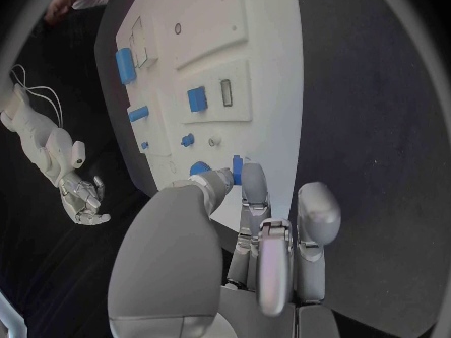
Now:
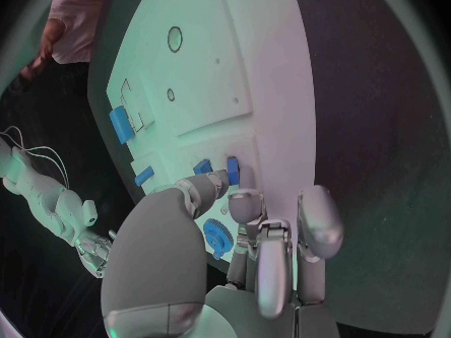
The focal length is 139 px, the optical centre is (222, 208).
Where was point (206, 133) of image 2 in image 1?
[205, 63]
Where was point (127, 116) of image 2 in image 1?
[132, 56]
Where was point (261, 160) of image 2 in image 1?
[252, 86]
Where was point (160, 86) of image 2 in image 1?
[170, 22]
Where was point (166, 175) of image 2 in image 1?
[160, 114]
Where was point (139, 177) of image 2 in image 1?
[132, 113]
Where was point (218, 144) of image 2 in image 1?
[214, 70]
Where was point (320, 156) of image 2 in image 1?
[308, 83]
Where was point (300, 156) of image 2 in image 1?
[289, 81]
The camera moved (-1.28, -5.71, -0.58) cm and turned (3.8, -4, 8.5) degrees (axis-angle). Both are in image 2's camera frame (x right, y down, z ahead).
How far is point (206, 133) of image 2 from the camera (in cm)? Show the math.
In image 1: (205, 63)
Lens distortion: too large to triangulate
Depth ≈ 14.3 cm
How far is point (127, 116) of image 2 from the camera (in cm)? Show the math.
In image 1: (132, 56)
Lens distortion: too large to triangulate
Depth ≈ 20.3 cm
